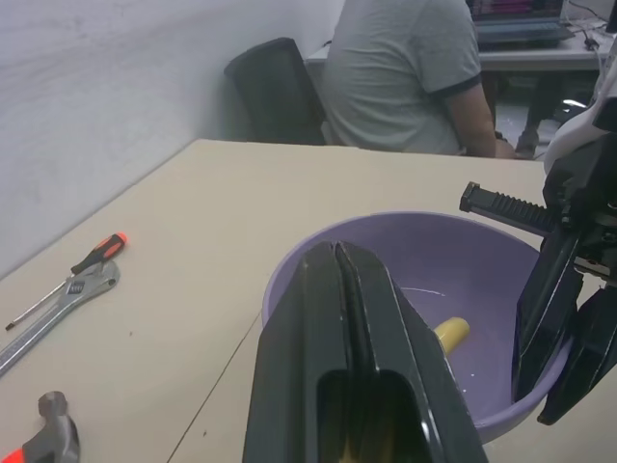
Where in the image can you see a person?
[405, 71]
